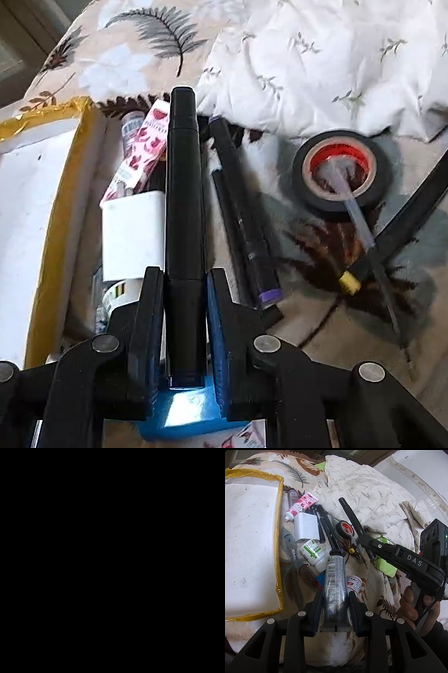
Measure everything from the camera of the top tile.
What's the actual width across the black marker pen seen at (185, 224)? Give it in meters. I'd put it at 0.015 m.
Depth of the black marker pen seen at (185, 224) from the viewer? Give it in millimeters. About 128 mm.
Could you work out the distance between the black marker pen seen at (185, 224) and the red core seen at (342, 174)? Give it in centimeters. That's roughly 13.2 cm.
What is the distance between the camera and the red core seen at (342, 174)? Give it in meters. 0.207 m from the camera.
